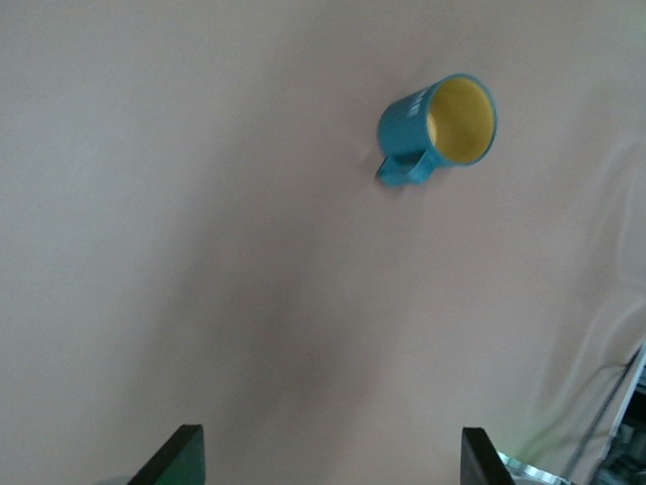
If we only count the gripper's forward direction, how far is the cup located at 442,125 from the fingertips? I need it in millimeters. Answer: 305 mm
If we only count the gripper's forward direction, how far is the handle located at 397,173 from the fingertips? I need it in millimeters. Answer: 276 mm
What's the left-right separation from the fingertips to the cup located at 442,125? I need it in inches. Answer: Right by 3.7 in
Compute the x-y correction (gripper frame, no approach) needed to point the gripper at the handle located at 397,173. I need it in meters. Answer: Right by 0.044 m, up by 0.132 m
